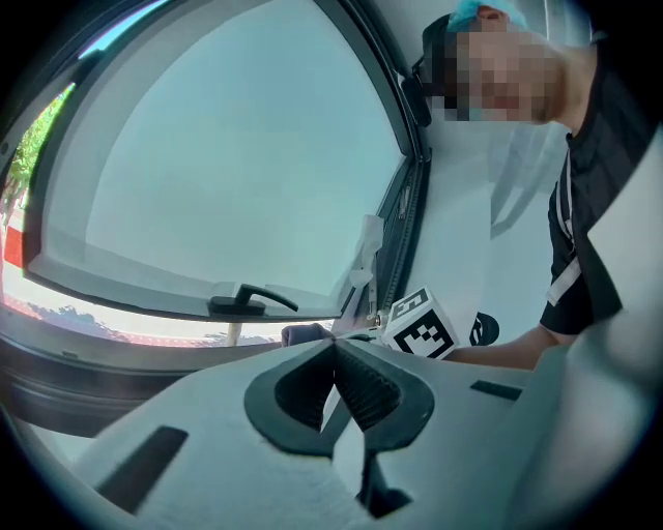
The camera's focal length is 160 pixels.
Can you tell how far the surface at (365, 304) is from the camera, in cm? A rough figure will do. 58 centimetres.
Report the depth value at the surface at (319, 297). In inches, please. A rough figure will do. 20 inches.
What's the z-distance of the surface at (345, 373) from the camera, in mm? 89 millimetres.
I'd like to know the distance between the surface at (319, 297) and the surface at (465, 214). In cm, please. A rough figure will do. 61 centimetres.
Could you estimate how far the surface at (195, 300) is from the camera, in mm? 227 millimetres.
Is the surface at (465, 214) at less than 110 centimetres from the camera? Yes.
